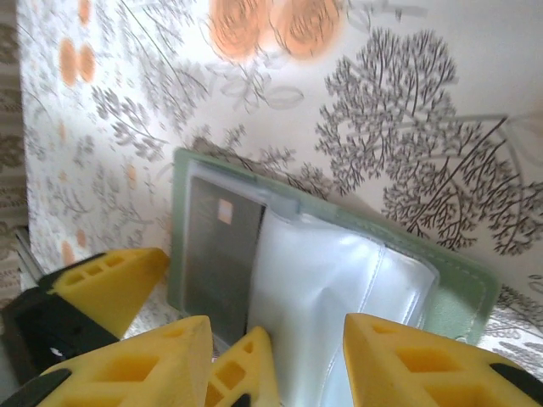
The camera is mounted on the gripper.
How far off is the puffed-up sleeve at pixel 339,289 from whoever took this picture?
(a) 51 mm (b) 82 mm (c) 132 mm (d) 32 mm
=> c
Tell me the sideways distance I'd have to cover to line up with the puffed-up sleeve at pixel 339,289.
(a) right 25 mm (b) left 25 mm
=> a
